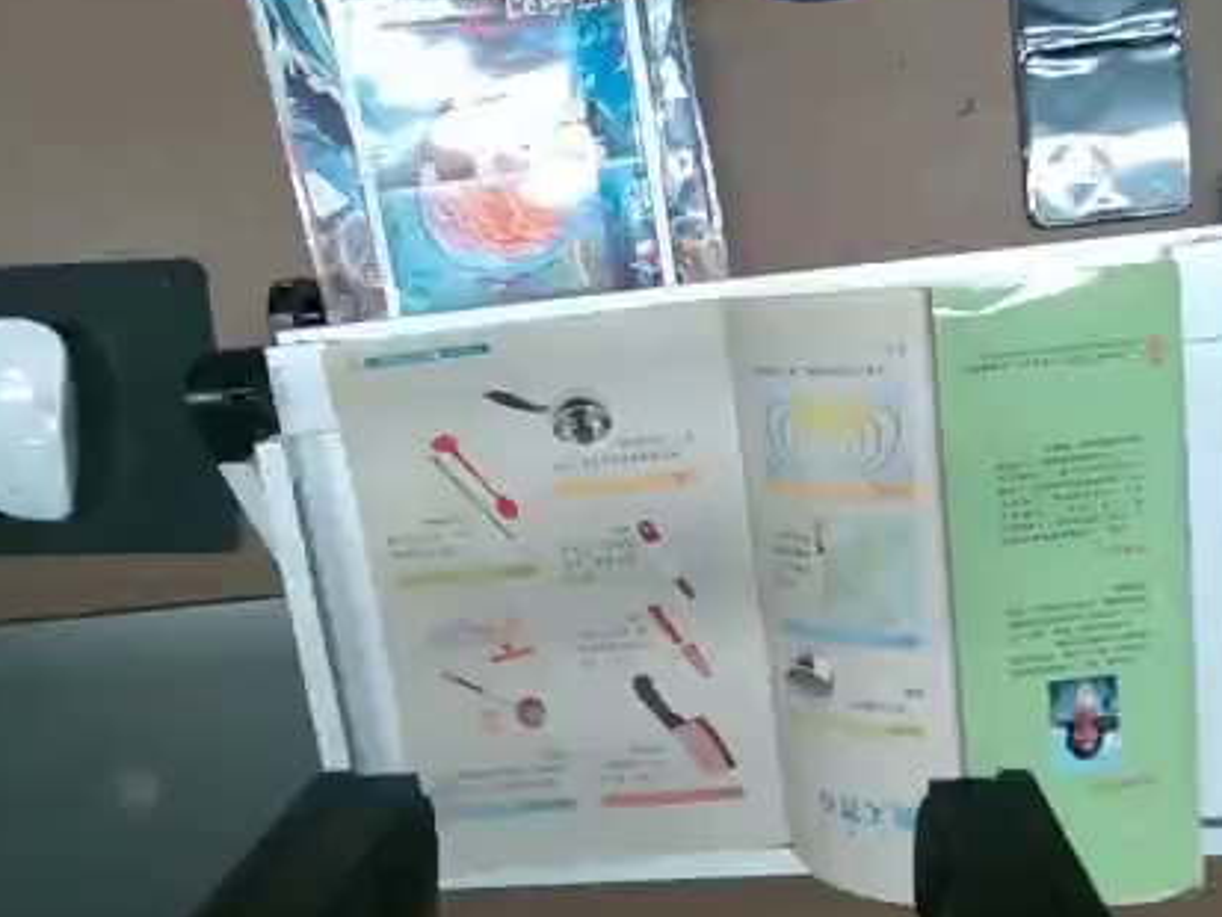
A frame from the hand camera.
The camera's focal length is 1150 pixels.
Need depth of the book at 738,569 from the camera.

0.469 metres

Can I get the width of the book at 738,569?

0.327 metres

